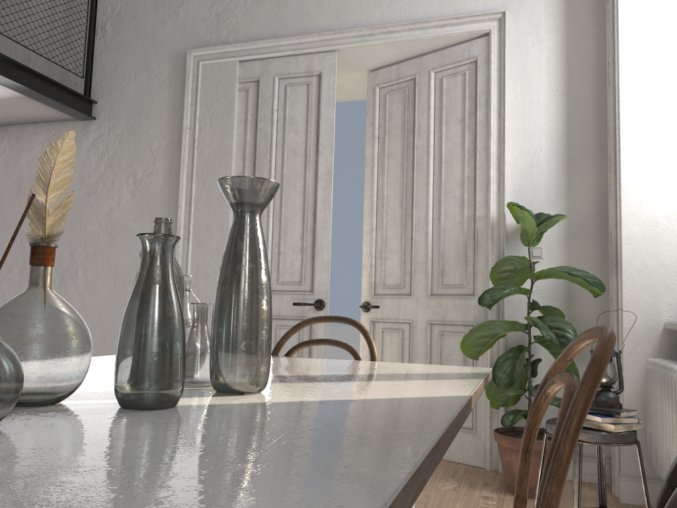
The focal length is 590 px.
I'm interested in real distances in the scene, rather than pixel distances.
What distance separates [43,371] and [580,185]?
11.3ft

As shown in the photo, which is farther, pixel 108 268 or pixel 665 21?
pixel 108 268

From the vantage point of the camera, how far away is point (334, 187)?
148 ft

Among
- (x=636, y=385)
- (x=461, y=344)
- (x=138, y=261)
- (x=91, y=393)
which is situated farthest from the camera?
(x=138, y=261)

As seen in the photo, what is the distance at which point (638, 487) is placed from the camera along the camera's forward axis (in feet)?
9.90

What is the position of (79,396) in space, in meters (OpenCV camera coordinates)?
(-0.42, 0.22, 0.94)

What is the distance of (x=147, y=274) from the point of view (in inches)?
33.9

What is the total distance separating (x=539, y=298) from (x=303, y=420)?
310 centimetres

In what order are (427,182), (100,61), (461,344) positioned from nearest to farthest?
1. (461,344)
2. (427,182)
3. (100,61)

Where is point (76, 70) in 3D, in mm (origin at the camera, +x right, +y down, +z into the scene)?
(-2200, -1582, 4920)

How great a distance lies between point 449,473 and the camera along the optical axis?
349 cm

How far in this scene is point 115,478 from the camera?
497 mm

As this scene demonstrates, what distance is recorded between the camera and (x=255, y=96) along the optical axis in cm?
441

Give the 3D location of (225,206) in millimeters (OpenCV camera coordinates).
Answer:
(-842, -389, 4355)

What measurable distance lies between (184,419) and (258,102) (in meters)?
3.90

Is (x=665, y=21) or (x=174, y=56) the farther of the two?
(x=174, y=56)

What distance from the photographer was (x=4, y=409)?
0.67 metres

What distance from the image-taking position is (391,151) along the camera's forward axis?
436 cm

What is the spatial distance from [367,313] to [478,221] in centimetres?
109

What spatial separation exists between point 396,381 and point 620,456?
2.38 meters

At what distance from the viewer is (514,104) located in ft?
12.4

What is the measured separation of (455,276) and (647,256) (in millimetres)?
1176

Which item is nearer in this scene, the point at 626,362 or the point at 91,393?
the point at 91,393
